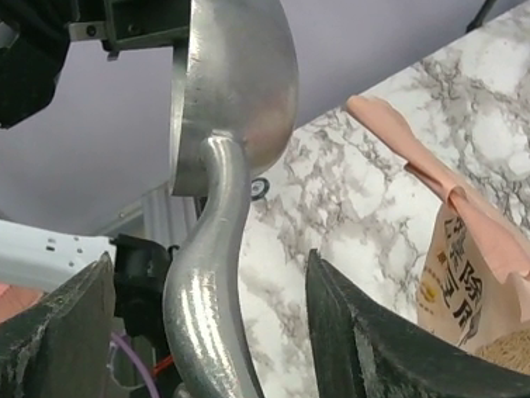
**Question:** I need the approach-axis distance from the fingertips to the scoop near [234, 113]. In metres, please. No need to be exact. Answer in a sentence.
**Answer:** The along-axis distance from the fingertips to the scoop near [234, 113] works out to 0.05 m.

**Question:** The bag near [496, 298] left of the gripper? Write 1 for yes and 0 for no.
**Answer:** 0

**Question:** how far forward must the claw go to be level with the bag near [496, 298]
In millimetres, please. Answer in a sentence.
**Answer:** The approach depth from the fingertips to the bag near [496, 298] is about 51 mm.

